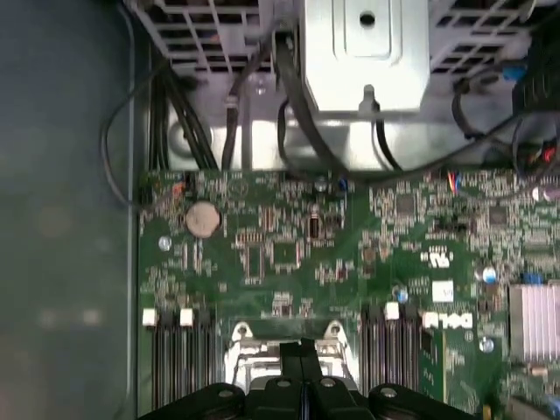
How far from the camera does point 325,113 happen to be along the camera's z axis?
134mm

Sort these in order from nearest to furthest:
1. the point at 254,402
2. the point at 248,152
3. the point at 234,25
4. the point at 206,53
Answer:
the point at 254,402, the point at 234,25, the point at 206,53, the point at 248,152

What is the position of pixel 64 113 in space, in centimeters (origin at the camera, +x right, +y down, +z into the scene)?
(-8.8, -4.1, 14.1)

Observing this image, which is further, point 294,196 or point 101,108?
point 294,196

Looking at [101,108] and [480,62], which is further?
[480,62]

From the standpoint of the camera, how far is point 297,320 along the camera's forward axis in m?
0.209

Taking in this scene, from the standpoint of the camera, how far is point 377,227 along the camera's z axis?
21.2 centimetres

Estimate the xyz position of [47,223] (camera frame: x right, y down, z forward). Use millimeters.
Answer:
(-87, 4, 130)

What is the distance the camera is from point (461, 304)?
0.211 metres

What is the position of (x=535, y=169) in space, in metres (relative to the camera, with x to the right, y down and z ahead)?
(0.155, -0.027, 0.208)

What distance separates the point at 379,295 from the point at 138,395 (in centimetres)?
15.6

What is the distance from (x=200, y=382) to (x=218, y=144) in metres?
0.148

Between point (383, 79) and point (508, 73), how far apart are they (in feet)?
0.439

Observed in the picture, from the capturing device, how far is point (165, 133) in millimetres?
228

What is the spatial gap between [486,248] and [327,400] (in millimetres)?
165

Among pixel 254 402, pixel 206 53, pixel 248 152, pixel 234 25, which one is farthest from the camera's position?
pixel 248 152

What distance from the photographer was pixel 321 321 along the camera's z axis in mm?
209

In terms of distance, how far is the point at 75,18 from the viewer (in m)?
0.150

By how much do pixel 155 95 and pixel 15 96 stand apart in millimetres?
118

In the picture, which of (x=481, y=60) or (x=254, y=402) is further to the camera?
(x=481, y=60)

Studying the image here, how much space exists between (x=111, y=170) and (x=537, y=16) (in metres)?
0.216

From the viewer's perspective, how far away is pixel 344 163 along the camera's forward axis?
22.5 cm

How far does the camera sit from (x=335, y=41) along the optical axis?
13.2 centimetres
